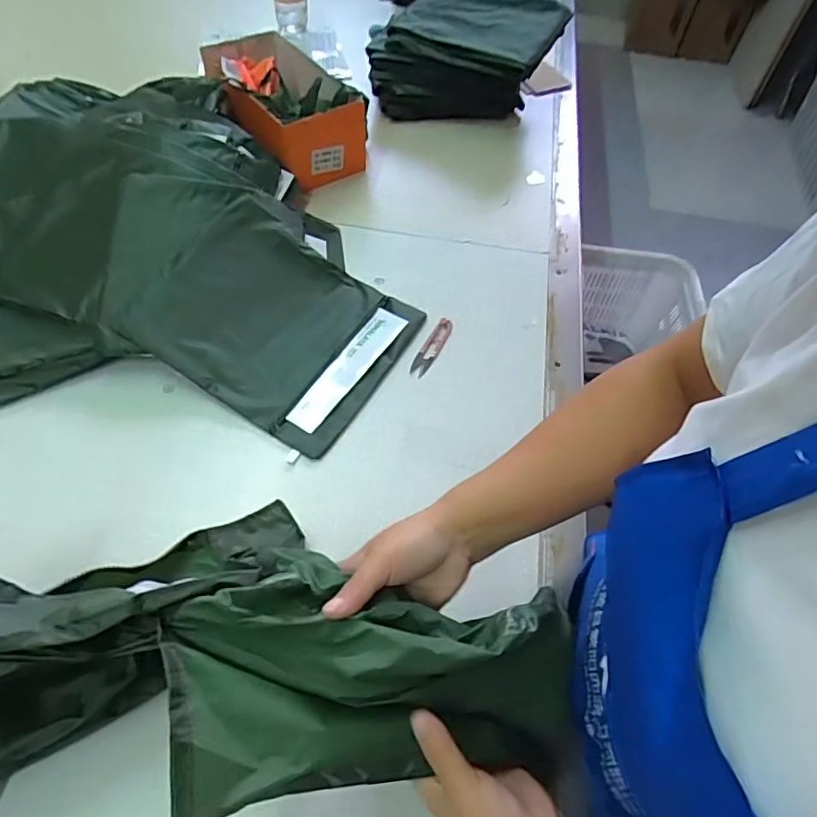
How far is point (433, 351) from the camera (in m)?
0.748
